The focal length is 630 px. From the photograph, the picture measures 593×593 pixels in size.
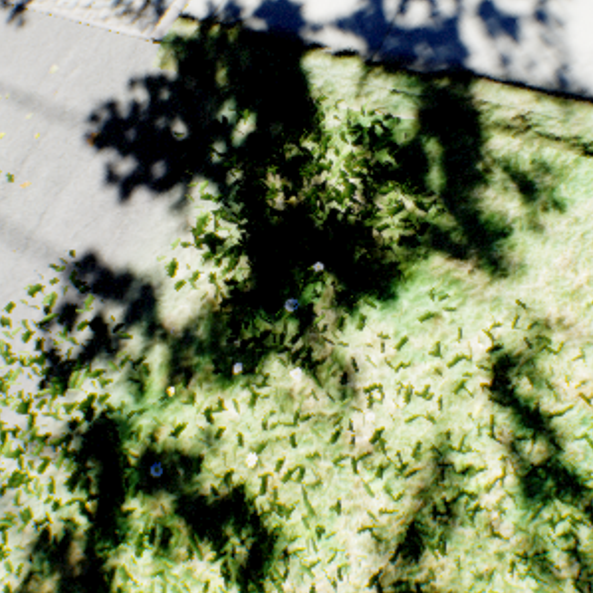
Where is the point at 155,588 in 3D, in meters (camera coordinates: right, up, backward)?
(-0.79, -1.63, -3.92)

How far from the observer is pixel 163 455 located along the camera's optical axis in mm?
4205

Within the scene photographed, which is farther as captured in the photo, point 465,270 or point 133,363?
point 133,363

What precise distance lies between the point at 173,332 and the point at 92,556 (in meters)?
1.41

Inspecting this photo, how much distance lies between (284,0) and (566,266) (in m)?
3.30

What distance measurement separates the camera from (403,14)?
4.66 meters

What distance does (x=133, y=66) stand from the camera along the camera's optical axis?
574 cm

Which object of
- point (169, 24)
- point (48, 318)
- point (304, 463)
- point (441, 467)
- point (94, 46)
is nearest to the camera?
point (441, 467)

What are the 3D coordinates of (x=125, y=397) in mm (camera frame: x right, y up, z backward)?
(-1134, -645, -4459)

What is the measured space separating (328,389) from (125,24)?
425 cm

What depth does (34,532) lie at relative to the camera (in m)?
4.35

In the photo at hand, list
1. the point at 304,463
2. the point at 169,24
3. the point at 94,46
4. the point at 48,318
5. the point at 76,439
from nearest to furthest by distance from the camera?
the point at 304,463
the point at 76,439
the point at 48,318
the point at 169,24
the point at 94,46

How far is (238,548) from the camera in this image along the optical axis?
382 centimetres

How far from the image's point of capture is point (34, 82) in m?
6.18

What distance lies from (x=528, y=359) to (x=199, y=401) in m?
2.06

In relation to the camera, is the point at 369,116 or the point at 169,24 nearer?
the point at 369,116

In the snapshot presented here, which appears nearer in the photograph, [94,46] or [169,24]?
[169,24]

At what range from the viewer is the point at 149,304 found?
4.67 m

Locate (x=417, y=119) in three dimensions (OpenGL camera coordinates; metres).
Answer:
(0.87, 1.28, -4.40)

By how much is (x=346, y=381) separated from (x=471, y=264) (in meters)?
1.05

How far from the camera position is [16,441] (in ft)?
15.3

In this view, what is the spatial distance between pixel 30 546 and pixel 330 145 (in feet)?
10.8

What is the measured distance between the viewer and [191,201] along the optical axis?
4.89m
